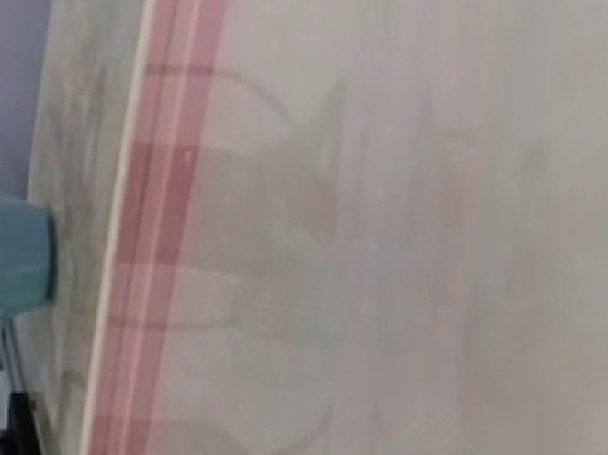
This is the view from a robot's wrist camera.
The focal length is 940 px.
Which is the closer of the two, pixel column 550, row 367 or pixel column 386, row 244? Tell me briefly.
Pixel column 550, row 367 sits closer.
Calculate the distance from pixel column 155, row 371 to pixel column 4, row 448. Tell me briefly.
Around 30.8 cm, point to point.
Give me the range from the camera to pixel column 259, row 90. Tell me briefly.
It's roughly 25.1 cm from the lens.
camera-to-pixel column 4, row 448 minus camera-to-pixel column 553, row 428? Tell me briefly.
44.8 cm, approximately.
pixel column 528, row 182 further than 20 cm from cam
no
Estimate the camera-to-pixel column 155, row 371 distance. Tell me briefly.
Its depth is about 32.8 cm.
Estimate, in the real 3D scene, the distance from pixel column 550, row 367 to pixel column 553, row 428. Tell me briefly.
About 0.9 cm apart.
